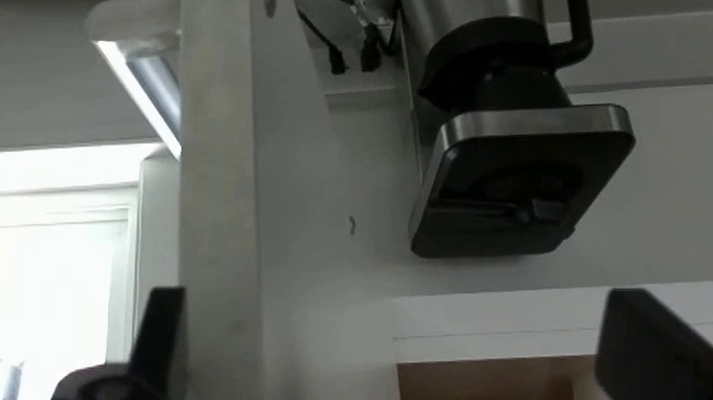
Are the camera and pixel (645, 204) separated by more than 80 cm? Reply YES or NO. YES
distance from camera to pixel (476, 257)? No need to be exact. 0.99 m
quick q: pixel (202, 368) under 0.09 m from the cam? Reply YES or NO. NO
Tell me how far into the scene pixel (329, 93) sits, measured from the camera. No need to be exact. 1.08 m
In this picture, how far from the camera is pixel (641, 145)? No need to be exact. 1.07 m
